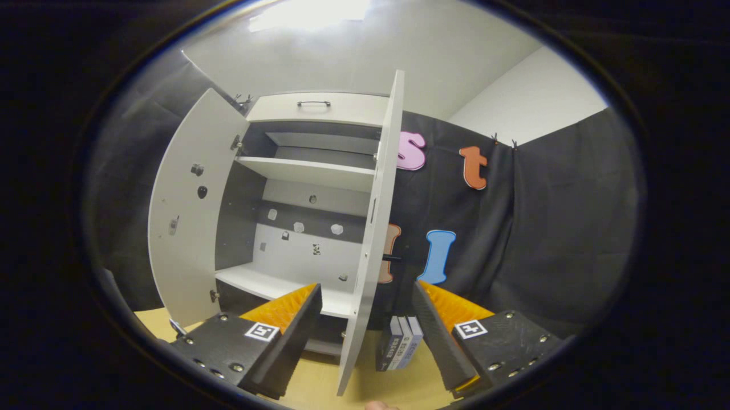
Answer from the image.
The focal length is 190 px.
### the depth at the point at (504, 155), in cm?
74.6 centimeters

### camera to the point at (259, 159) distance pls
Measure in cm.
47.4 centimeters

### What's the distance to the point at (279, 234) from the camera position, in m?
0.716 meters

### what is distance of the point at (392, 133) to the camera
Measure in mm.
214 millimeters

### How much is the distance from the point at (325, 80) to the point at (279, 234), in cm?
148.8 centimeters

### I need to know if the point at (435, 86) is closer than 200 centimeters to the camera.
yes

